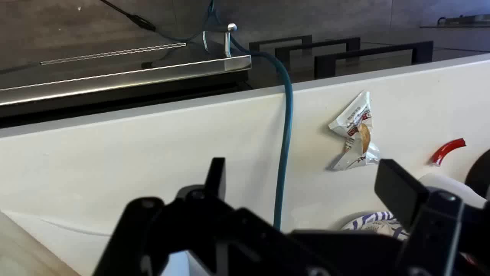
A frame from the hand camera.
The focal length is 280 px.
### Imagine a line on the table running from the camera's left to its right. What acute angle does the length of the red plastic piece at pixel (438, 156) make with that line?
38 deg

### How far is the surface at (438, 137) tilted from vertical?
90 deg

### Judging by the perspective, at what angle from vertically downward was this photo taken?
24 deg

